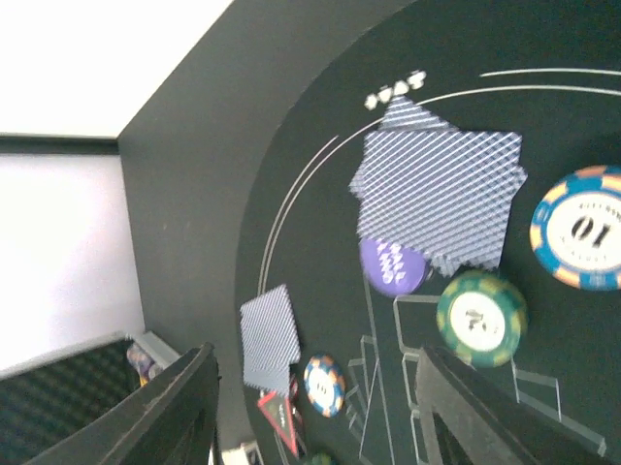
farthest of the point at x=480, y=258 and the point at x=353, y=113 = the point at x=353, y=113
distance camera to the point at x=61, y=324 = 66.8 cm
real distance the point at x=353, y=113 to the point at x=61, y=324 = 67.6 cm
